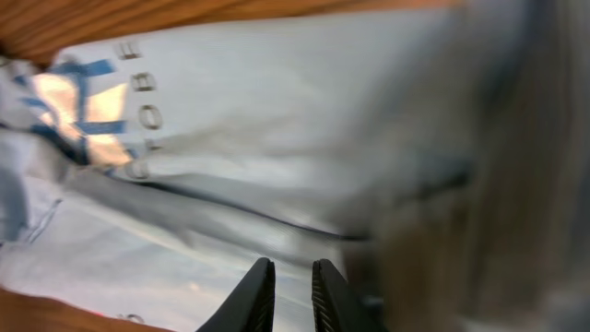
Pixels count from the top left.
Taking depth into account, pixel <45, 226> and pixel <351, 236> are 0.21 m apart.
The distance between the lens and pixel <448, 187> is 0.10 m.
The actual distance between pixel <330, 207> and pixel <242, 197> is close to 0.04 m.
